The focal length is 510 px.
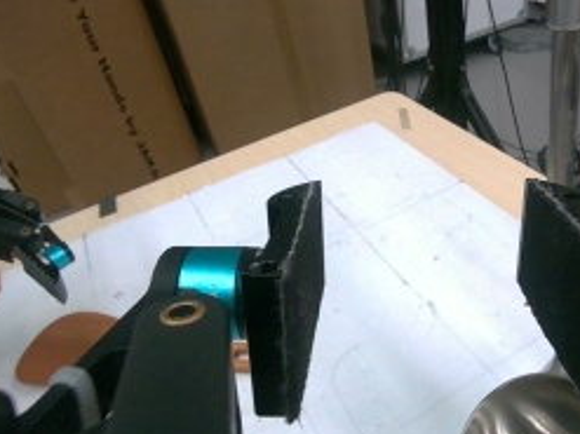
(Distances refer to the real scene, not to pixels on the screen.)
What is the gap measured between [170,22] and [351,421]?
1639 mm

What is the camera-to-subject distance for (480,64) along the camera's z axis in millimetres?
2308

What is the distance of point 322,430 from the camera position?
0.35 meters

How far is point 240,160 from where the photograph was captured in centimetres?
70.4

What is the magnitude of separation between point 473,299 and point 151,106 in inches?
62.08

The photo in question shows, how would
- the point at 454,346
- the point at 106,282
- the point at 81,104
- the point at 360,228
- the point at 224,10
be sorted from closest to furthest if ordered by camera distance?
the point at 454,346 < the point at 360,228 < the point at 106,282 < the point at 81,104 < the point at 224,10

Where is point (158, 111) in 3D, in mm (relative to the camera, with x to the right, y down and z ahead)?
(-441, -364, 1828)

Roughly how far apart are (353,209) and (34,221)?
293 mm

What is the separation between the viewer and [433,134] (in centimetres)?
65.6

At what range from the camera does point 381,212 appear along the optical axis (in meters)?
0.52

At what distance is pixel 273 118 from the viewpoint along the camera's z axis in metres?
2.04

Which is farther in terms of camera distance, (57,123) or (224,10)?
(224,10)

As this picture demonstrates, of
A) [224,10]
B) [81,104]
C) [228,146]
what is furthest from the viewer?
[228,146]

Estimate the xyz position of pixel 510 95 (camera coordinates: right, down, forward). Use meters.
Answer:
(0.933, -0.518, 2.031)

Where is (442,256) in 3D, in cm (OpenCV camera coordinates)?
(13.9, 3.7, 45.1)

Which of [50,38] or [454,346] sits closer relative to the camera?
[454,346]

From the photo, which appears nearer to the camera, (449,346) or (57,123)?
(449,346)

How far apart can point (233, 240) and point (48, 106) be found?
3.459 feet

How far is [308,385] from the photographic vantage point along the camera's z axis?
0.38 m

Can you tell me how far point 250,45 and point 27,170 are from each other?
2.813ft

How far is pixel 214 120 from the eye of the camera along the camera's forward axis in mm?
1943

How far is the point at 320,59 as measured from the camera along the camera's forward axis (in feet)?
6.62

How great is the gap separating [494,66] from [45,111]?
1.85m
